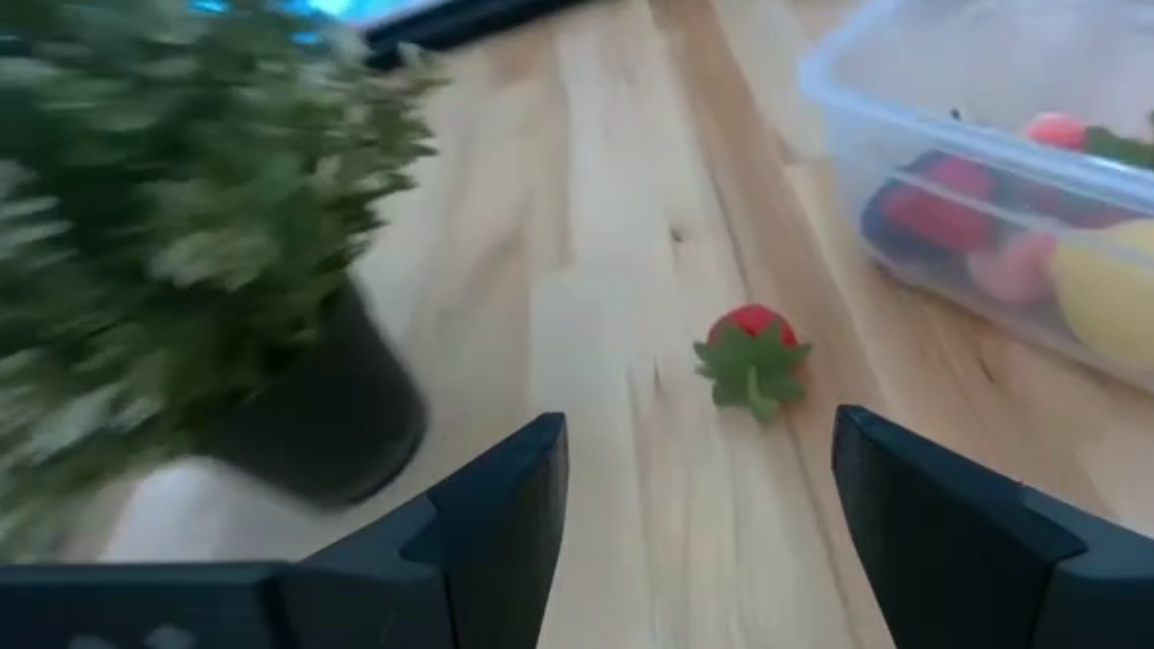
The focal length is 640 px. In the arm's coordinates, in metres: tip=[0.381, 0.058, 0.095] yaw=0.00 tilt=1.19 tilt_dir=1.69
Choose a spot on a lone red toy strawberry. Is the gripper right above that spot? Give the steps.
Lone red toy strawberry: at (752, 356)
Spot straight below the gripper: (783, 647)
Gap right in the picture ≈ 0.008 m (measured parallel to the ground, though from here the point appears left of the landing spot)
Gap up in the picture ≈ 0.079 m
Picture right, in the arm's axes = (cos(yaw), sin(yaw)) = (cos(0.00), sin(0.00)) = (1.000, 0.000)
Picture up, in the arm's axes = (-sin(yaw), cos(yaw)) = (0.000, 1.000)
Move = gap right × picture right + gap up × picture up = 0.008 × (1.000, 0.000) + 0.079 × (0.000, 1.000) = (0.008, 0.079) m
Target = tip + move = (0.381, 0.058) + (0.008, 0.079) = (0.389, 0.137) m
Length of the move = √(0.008² + 0.079²) = 0.079 m
Lined up (within 0.02 m)? 0.079 ≥ 0.02, so no
